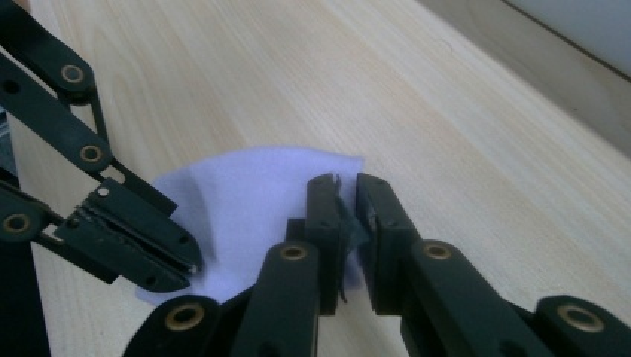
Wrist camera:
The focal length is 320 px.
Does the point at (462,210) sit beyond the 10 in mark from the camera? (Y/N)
N
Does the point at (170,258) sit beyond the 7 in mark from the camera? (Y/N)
N
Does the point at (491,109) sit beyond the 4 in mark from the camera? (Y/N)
Y
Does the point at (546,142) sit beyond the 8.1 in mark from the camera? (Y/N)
N
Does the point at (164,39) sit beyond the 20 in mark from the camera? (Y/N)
N
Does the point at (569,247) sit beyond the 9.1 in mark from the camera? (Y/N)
N
